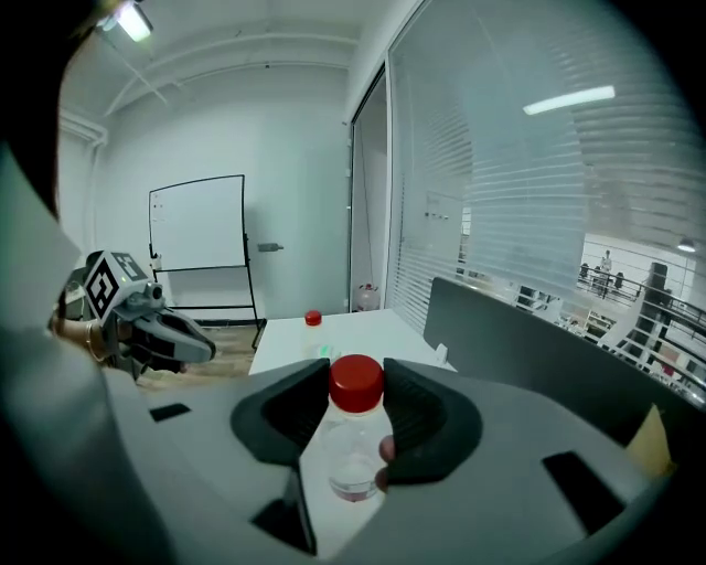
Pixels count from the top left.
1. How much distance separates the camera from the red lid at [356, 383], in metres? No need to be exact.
0.1 meters or so.
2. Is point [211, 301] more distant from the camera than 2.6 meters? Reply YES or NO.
NO
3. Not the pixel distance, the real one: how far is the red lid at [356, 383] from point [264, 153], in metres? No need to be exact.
They're about 2.0 meters apart.
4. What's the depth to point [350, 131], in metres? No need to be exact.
1.4 meters.
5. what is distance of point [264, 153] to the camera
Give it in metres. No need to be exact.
The camera is 1.3 meters from point [264, 153].
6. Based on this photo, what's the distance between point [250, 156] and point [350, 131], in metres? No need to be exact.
About 1.1 meters.
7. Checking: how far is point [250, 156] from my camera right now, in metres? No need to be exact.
The depth is 1.3 meters.
